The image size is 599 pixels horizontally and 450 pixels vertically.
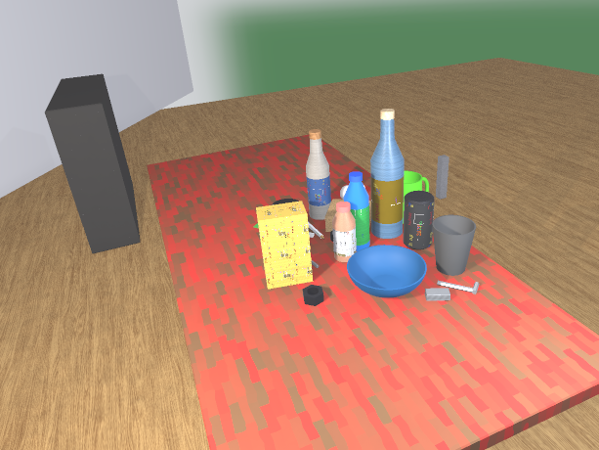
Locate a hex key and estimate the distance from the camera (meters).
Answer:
[459,287], 0.902 meters

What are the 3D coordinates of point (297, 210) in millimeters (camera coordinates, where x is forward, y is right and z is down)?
(910, -3, -28)

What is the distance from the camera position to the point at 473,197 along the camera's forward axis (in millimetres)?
2670

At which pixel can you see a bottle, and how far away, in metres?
(344,232), 0.988 metres

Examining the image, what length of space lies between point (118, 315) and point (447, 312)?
1.558 metres

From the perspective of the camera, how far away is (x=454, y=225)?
963 mm

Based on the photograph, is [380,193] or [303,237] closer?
[303,237]

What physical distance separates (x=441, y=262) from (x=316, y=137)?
0.421 meters

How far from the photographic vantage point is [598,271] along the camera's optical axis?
196.0 cm

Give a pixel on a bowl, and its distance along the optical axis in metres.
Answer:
(386,270), 0.975 metres

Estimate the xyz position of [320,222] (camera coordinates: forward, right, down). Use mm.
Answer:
(1195, 57, -7)

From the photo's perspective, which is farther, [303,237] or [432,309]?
[303,237]

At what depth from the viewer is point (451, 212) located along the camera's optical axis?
2.527 meters

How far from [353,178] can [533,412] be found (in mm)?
542

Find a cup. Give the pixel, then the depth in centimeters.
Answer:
[452, 246], 90.4 centimeters

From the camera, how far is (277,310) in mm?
902

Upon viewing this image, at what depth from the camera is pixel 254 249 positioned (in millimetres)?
1105

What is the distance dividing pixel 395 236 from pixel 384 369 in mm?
414

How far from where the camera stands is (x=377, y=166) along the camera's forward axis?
101.8 centimetres

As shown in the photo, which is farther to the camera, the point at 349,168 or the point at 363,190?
the point at 349,168

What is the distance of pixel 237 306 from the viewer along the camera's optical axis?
36.37 inches
